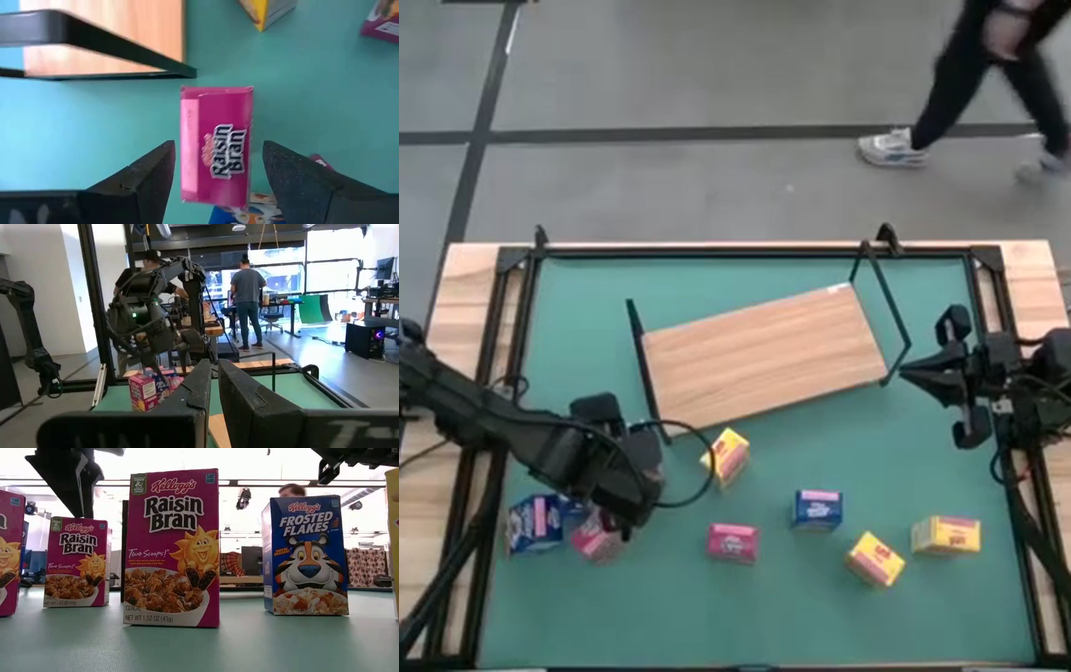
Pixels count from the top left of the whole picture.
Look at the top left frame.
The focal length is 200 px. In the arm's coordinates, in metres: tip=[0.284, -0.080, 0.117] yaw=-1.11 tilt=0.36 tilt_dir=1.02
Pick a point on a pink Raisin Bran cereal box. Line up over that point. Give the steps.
Pink Raisin Bran cereal box: pixel (217, 144)
Where the gripper would land: (219, 148)
Offset right in the picture ~ -0.002 m
Offset up in the picture ~ 0.003 m
Picture right, in the arm's axes = (cos(yaw), sin(yaw)) = (cos(-1.11), sin(-1.11)) = (0.445, -0.896)
Picture up, in the arm's axes = (-sin(yaw), cos(yaw)) = (0.896, 0.445)
Move = offset right * picture right + offset up * picture up = -0.002 * (0.445, -0.896) + 0.003 * (0.896, 0.445) = (0.002, 0.003) m
New position = tip + move = (0.284, -0.080) + (0.002, 0.003) = (0.286, -0.077) m
Distance to move = sqrt(0.002**2 + 0.003**2) = 0.004 m
Lined up to begin with (within 0.02 m)? 0.004 < 0.02, so yes
